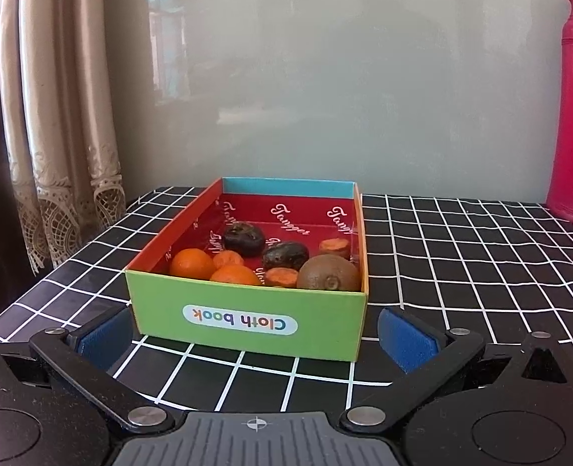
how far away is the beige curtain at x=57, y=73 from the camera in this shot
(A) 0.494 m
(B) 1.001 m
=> A
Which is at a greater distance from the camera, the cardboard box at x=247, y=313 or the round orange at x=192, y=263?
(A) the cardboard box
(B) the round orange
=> B
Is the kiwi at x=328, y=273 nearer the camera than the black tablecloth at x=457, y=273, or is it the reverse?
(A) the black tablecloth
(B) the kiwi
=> B
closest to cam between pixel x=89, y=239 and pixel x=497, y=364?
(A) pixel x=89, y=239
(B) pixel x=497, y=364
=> B
